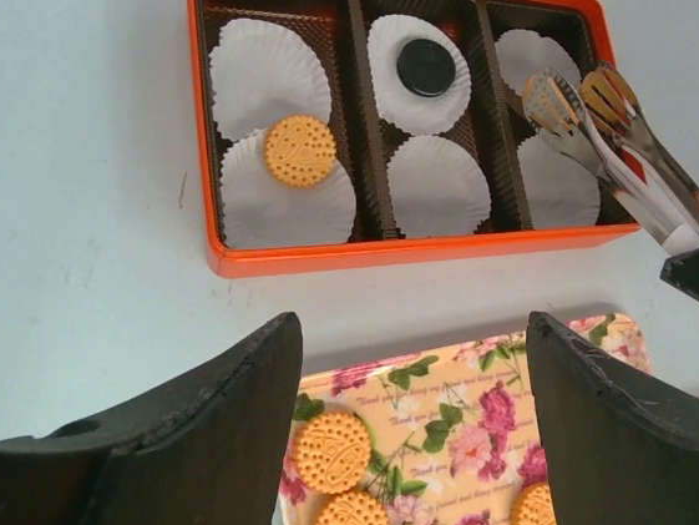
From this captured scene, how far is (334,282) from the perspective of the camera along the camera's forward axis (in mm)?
369

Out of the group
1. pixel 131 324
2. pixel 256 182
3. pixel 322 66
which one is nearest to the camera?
pixel 131 324

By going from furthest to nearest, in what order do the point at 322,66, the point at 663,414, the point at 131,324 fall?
1. the point at 322,66
2. the point at 131,324
3. the point at 663,414

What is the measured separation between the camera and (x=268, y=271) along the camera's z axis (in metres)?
0.344

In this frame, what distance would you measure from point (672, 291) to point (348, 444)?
12.51 inches

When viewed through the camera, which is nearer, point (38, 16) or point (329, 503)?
point (329, 503)

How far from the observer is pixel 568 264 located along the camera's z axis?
420mm

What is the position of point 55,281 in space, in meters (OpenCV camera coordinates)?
(-0.166, 0.011, 0.329)

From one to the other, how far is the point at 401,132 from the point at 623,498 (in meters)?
0.343

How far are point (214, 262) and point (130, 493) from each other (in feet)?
0.875

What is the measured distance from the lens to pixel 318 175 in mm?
366

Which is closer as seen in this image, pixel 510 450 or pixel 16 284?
pixel 16 284

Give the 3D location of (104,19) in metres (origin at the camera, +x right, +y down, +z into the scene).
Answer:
(-0.159, -0.159, 0.371)

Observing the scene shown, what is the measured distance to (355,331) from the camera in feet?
1.196

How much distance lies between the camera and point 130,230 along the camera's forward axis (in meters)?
0.345

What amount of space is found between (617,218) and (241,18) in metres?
0.322

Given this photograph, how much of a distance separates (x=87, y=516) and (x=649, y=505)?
67 mm

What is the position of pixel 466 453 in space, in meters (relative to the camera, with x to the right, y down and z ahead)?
(0.081, 0.131, 0.359)

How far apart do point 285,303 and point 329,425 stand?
0.271 ft

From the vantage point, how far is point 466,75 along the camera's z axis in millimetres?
411

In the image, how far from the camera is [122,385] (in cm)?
32.5

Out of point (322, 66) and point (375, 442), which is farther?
point (322, 66)

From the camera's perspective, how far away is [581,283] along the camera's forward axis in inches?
16.50
